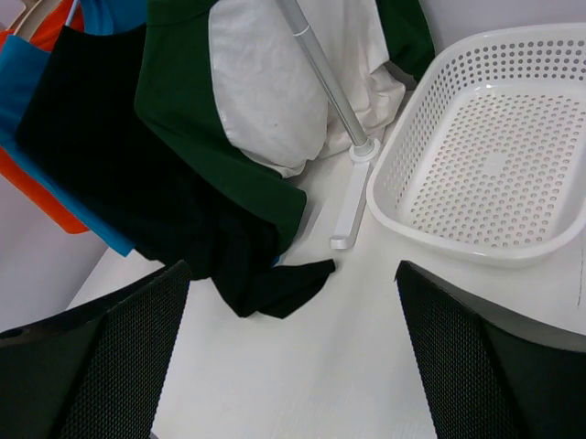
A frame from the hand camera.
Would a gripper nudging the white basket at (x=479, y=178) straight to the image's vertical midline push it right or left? left
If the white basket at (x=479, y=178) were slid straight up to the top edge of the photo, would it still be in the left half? no
